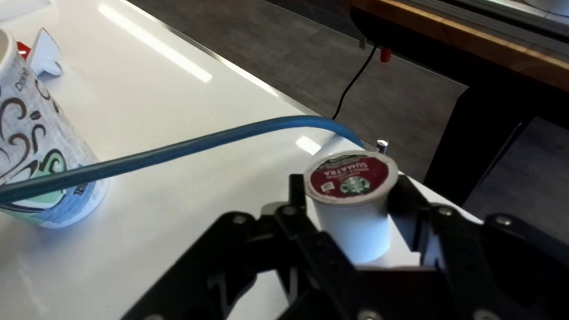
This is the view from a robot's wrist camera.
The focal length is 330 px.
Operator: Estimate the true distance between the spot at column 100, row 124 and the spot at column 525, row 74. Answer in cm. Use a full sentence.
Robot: The segment joining the spot at column 100, row 124 and the spot at column 525, row 74 has a length of 54.2 centimeters.
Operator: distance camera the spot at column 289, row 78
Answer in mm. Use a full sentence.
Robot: The distance from the camera to the spot at column 289, row 78 is 1746 millimeters.
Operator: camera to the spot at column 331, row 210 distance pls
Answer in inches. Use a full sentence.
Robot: In this image, the depth of the spot at column 331, row 210 is roughly 6.2 inches.
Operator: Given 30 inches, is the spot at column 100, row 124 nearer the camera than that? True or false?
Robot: true
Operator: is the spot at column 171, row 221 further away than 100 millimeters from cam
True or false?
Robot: true
